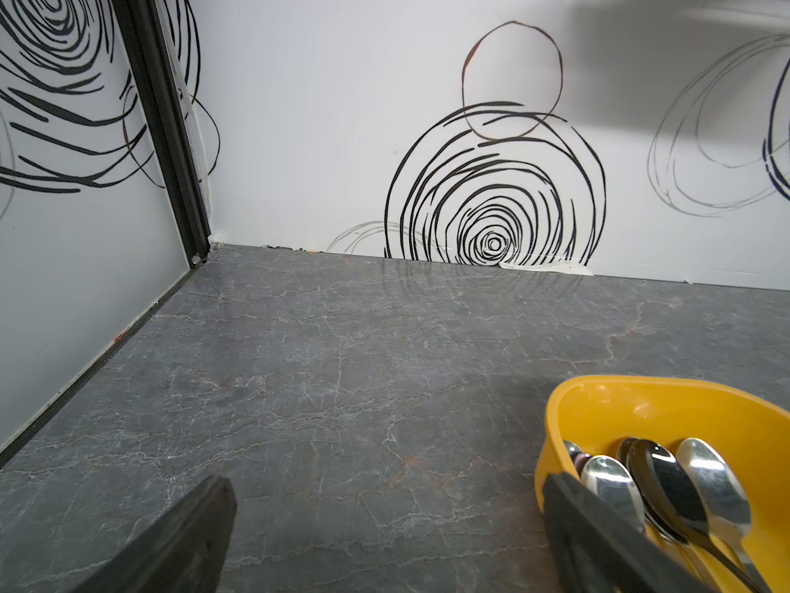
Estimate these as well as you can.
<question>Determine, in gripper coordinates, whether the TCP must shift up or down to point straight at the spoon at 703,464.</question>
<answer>The gripper should go down.</answer>
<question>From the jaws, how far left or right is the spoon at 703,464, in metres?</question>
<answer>Maybe 0.206 metres to the right.</answer>
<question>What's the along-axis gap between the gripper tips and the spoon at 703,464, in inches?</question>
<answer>Approximately 3.3 inches.</answer>
